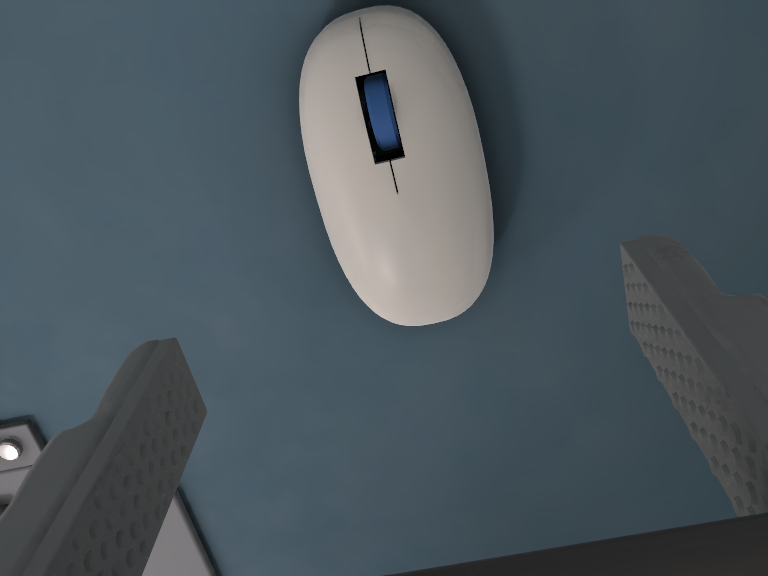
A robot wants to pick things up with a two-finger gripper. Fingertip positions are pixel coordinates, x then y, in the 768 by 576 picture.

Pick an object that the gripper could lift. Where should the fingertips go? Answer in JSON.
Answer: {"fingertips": [[289, 192], [513, 139]]}

